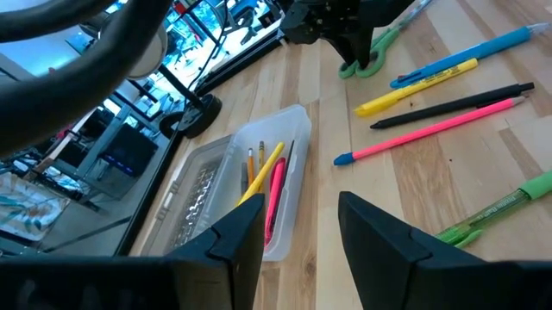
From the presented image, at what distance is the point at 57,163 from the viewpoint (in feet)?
10.436

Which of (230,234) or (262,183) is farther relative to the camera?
(262,183)

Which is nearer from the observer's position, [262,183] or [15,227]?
[262,183]

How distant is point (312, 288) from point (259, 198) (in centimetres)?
19.3

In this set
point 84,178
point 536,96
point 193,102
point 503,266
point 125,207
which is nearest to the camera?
point 503,266

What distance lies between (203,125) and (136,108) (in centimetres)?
370.5

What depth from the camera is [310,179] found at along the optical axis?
0.344 meters

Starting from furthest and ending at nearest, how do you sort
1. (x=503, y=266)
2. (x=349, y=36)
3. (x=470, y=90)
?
1. (x=349, y=36)
2. (x=470, y=90)
3. (x=503, y=266)

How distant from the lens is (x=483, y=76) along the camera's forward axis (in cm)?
28.0

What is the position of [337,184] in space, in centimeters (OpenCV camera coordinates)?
(6.7, 3.0, 31.2)

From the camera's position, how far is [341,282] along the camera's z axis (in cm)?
24.2

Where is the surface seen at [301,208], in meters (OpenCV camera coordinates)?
(0.027, 0.059, 0.323)

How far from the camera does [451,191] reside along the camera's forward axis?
0.231m

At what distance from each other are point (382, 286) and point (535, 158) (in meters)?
0.219

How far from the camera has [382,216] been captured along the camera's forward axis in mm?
82

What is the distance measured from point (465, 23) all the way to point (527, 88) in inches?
5.78

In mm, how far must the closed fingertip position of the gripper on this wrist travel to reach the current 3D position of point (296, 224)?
211

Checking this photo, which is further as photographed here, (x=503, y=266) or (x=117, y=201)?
(x=117, y=201)

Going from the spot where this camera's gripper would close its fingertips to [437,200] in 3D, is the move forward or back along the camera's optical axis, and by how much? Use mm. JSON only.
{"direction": "forward", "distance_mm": 125}

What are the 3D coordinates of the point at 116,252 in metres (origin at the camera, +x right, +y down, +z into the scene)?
(-0.299, 0.175, 0.511)

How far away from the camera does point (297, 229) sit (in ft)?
1.010

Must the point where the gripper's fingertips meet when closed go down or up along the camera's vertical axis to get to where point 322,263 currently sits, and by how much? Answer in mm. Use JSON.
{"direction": "down", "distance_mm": 81}

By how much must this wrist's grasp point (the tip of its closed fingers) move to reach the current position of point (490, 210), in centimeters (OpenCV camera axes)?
(14.5, 2.0, 9.3)

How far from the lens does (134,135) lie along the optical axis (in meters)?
3.427

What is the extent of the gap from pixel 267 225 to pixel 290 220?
3.2 centimetres

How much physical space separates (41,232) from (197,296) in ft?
15.190

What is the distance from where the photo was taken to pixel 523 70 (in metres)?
0.257
